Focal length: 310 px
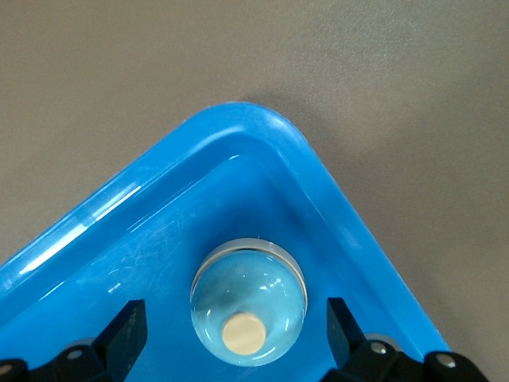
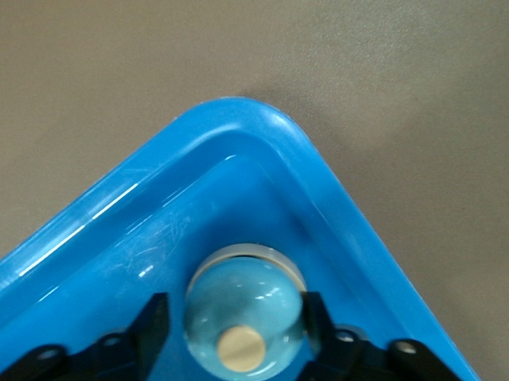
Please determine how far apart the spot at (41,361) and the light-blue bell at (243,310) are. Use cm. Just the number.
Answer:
7.1
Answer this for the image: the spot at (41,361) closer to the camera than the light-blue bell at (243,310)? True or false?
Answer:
True.
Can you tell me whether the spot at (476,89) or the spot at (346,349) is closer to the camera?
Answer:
spot at (346,349)
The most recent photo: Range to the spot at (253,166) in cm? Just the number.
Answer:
15.5
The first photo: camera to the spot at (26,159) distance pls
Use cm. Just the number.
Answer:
17.4
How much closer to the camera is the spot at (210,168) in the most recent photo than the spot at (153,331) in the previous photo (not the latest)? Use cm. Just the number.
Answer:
3.0
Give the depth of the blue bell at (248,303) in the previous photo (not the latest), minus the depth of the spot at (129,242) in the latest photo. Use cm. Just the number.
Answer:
-2.3
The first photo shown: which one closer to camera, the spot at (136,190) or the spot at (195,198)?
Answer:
spot at (136,190)
